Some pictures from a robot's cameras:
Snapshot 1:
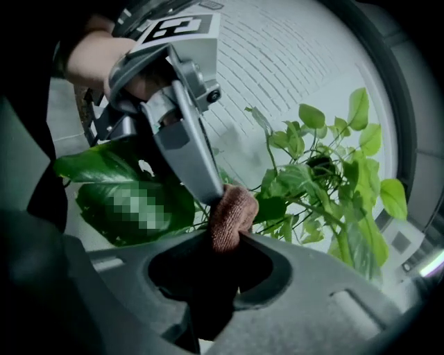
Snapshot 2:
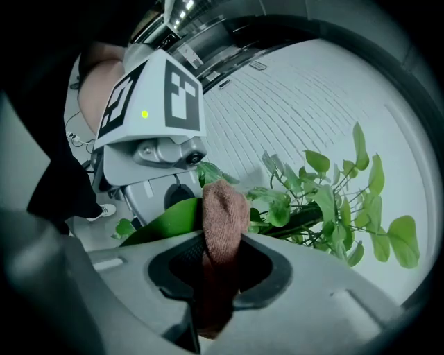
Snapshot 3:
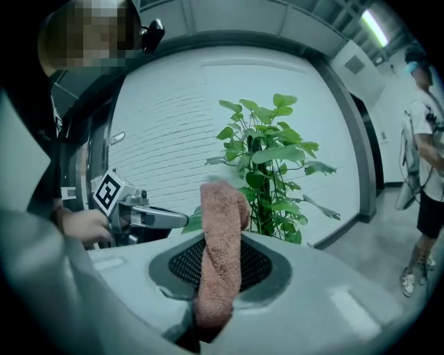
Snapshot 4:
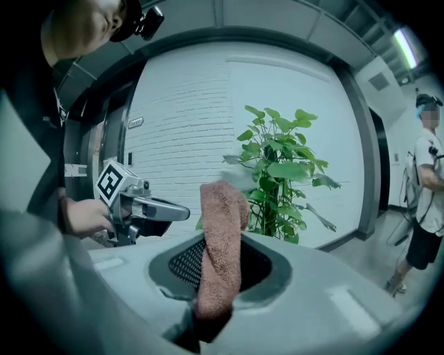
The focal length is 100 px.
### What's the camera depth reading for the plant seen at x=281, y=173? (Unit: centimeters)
The camera is 31.7 centimeters from the plant seen at x=281, y=173.

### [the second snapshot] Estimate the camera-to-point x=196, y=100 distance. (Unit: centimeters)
About 10.4 centimeters from the camera.

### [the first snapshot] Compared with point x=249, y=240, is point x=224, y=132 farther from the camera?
yes

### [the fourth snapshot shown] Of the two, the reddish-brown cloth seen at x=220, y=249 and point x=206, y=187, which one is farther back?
Point x=206, y=187, it's more distant.

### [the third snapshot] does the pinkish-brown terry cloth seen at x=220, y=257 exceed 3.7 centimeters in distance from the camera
yes

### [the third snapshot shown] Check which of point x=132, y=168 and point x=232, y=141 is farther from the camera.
Point x=132, y=168 lies farther out.

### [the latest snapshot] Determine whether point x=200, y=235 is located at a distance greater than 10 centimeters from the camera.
no

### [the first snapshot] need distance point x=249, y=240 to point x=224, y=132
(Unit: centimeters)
Best guess: 60.5 centimeters.

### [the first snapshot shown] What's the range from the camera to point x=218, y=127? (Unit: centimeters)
58.2 centimeters from the camera.

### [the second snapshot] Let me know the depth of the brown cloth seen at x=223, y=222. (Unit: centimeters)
6.7 centimeters.

